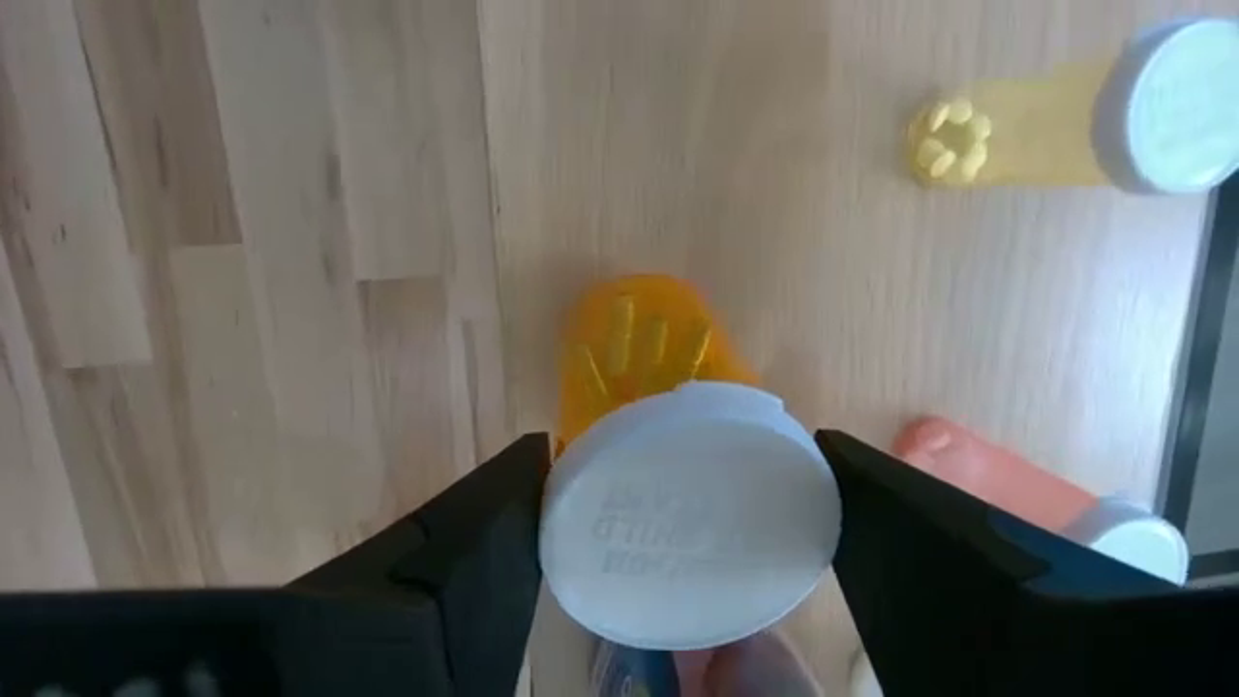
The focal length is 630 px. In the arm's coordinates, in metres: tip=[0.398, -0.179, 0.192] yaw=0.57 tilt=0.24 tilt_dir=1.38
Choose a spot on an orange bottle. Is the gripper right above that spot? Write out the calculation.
Orange bottle: at (649, 359)
Spot straight below the gripper: (692, 455)
Error right in the image ≈ -0.005 m
Error up in the image ≈ 0.014 m
Image right, in the arm's axes = (cos(yaw), sin(yaw)) = (cos(0.57), sin(0.57)) = (0.842, 0.540)
Image up, in the arm's axes = (-sin(yaw), cos(yaw)) = (-0.540, 0.842)
Move = error right × image right + error up × image up = -0.005 × (0.842, 0.540) + 0.014 × (-0.540, 0.842) = (-0.012, 0.009) m
New position = tip + move = (0.398, -0.179) + (-0.012, 0.009) = (0.386, -0.170) m
Length of the move = √((-0.012)² + 0.009²) = 0.015 m
Lined up (within 0.02 m)? 0.015 < 0.02, so yes
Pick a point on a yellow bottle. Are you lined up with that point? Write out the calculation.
Yellow bottle: at (1056, 126)
Spot straight below the gripper: (692, 455)
Error right in the image ≈ 0.068 m
Error up in the image ≈ 0.058 m
Image right, in the arm's axes = (cos(yaw), sin(yaw)) = (cos(0.57), sin(0.57)) = (0.842, 0.540)
Image up, in the arm's axes = (-sin(yaw), cos(yaw)) = (-0.540, 0.842)
Move = error right × image right + error up × image up = 0.068 × (0.842, 0.540) + 0.058 × (-0.540, 0.842) = (0.026, 0.086) m
New position = tip + move = (0.398, -0.179) + (0.026, 0.086) = (0.424, -0.093) m
Length of the move = √(0.026² + 0.086²) = 0.090 m
Lined up (within 0.02 m)? 0.090 ≥ 0.02, so no
